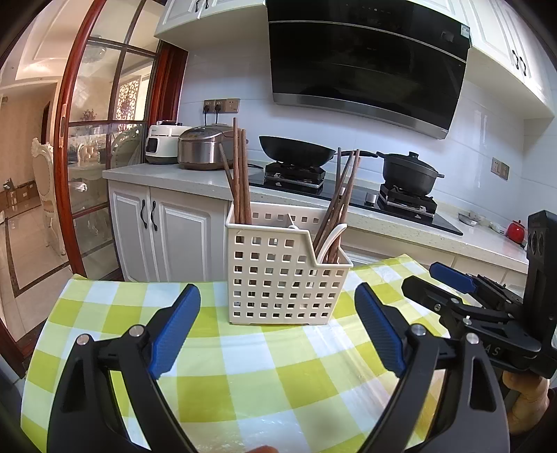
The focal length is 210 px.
Length of the wok at x=289, y=151 (longest side)?
10.4 inches
Of the two, the white spoon at x=341, y=227 and the rice cooker at x=161, y=150, which is closest to the camera?
the white spoon
Which one is closer to the lens, the black pot at x=409, y=173 or the cream perforated utensil basket, in this image?
the cream perforated utensil basket
What's the distance from my viewpoint to the wok at x=289, y=151?
28.4 inches
